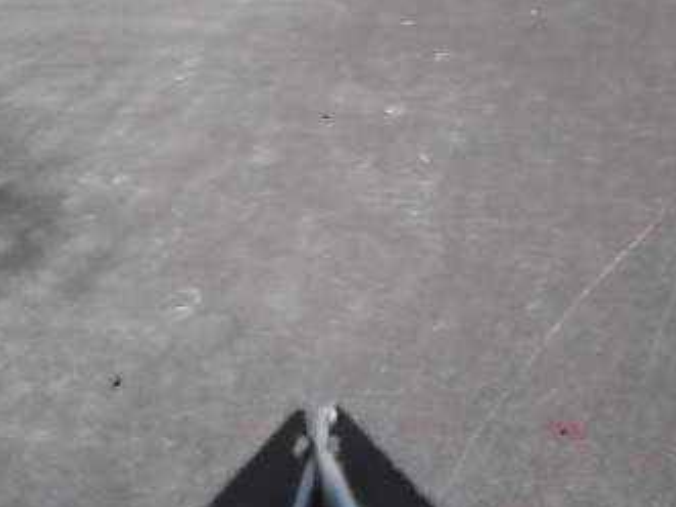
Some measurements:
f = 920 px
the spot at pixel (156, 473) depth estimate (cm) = 30
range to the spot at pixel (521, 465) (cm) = 29
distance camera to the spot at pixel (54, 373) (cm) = 35
